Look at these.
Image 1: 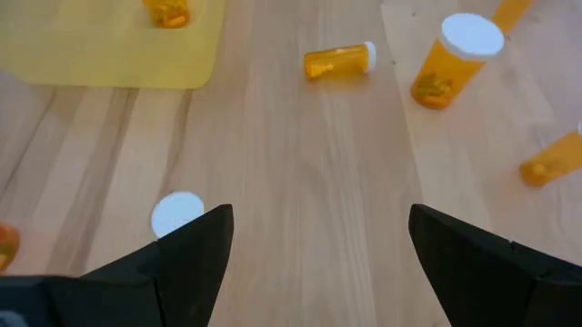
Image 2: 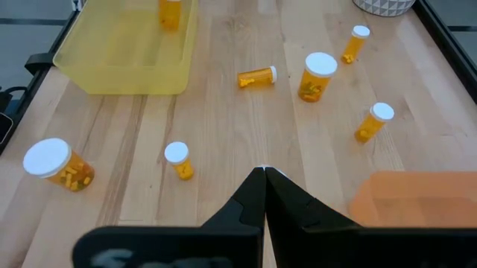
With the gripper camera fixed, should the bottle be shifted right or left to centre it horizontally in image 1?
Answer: left
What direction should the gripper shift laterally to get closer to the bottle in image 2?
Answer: left
